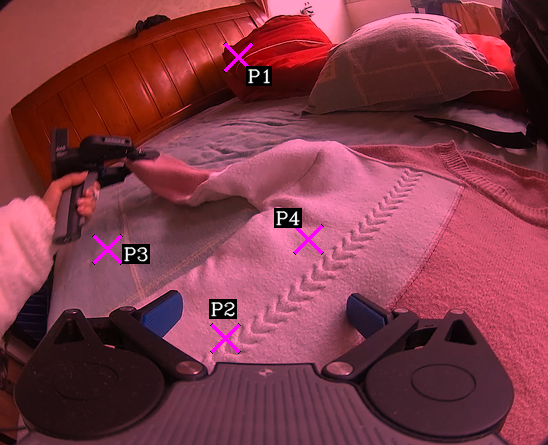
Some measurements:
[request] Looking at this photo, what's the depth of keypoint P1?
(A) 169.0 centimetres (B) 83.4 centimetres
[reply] (B) 83.4 centimetres
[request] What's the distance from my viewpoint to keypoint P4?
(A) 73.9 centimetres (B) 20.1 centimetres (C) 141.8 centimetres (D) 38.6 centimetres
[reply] (B) 20.1 centimetres
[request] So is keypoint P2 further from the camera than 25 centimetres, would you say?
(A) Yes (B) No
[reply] (B) No
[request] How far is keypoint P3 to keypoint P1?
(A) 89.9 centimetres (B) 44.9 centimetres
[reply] (A) 89.9 centimetres
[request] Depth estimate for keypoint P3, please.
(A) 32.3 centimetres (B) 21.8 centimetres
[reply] (A) 32.3 centimetres
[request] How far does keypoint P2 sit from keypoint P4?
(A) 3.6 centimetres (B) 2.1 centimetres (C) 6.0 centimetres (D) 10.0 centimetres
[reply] (D) 10.0 centimetres
